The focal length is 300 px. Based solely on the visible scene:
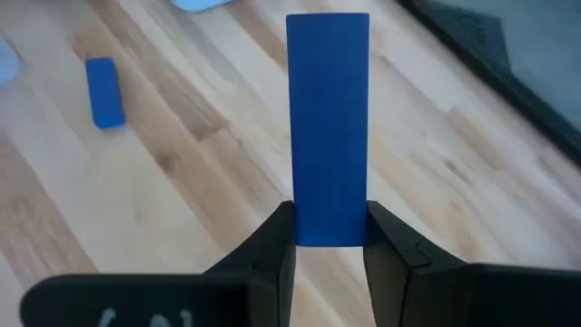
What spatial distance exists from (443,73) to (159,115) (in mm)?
365

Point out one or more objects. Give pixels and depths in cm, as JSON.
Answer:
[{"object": "blue bar", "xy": [328, 127], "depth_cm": 9.3}]

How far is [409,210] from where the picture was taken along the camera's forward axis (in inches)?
12.21

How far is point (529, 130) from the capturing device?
386 millimetres

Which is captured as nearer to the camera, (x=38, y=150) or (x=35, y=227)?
(x=35, y=227)

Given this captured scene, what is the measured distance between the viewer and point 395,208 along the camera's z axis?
0.308 metres

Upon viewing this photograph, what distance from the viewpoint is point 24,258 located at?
23.1 centimetres

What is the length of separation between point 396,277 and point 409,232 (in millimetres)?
18

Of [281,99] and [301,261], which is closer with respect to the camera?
[301,261]

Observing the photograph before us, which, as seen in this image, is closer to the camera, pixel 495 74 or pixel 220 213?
pixel 220 213

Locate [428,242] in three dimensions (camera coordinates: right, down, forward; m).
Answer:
(0.033, 0.019, 0.071)

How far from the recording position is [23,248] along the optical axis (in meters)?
0.234

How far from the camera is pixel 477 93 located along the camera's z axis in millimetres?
397

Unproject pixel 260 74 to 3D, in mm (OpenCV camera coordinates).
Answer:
(-39, -107, 344)

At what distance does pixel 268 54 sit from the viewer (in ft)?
1.174

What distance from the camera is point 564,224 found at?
33.7 cm

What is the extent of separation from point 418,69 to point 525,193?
200 mm

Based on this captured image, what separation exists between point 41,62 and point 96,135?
10.7 cm
